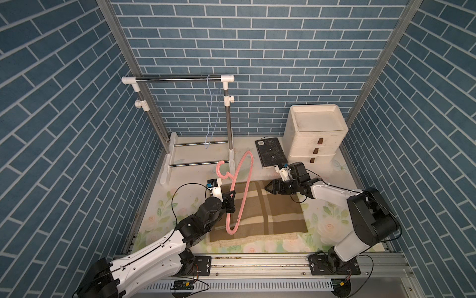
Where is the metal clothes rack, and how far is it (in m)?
(169, 143), 1.132 m
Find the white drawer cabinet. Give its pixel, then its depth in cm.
(314, 133), 90.4 cm
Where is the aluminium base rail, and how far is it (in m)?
(218, 276), 0.732 m
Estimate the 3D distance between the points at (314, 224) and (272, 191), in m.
0.27
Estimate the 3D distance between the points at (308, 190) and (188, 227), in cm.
44.4
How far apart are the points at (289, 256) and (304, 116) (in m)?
0.69
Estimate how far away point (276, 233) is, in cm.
81.3
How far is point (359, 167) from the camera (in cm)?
108.7
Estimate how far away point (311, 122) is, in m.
0.98
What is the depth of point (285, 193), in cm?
81.8
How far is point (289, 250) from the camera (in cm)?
79.2
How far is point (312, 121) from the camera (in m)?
0.98
